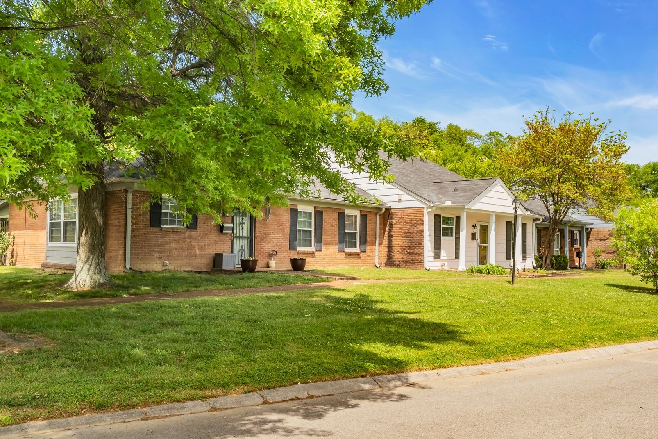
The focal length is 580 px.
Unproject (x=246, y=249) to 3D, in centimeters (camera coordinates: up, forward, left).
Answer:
(-106, 2080, 296)

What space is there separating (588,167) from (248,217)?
16065mm

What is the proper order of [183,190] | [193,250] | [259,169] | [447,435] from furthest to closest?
[193,250] → [183,190] → [259,169] → [447,435]

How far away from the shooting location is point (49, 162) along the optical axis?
22.7 feet

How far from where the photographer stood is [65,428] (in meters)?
5.05

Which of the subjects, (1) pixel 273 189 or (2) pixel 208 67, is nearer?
(1) pixel 273 189

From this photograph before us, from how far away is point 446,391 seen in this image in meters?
6.81

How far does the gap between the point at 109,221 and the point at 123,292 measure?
531 cm

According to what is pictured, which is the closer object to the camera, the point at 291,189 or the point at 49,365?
the point at 49,365

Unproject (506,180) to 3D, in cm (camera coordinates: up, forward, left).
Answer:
(223, 3410, -1020)

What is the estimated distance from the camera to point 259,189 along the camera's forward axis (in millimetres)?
8594

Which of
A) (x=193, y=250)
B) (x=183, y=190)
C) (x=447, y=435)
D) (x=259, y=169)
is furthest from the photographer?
(x=193, y=250)

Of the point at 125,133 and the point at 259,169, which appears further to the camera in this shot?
the point at 259,169

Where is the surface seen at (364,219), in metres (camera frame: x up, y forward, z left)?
(-0.02, 25.02, -1.49)

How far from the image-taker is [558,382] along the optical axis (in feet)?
24.3

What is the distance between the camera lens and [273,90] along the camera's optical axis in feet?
23.3

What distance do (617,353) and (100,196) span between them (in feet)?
39.6

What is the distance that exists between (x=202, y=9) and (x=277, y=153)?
267 centimetres

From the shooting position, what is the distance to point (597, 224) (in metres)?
38.7

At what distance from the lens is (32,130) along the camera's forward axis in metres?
5.45

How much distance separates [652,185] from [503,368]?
240ft

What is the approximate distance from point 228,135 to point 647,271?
674 inches

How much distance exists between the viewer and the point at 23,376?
20.6ft
